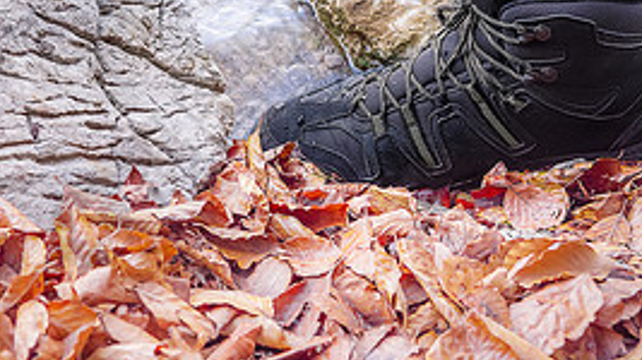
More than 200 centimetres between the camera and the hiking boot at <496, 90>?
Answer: Nope
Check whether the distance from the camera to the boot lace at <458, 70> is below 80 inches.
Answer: Yep
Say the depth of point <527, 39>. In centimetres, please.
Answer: 74.1 centimetres
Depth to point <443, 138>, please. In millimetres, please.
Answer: 820 millimetres
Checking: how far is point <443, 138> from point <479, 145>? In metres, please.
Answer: 0.029 metres
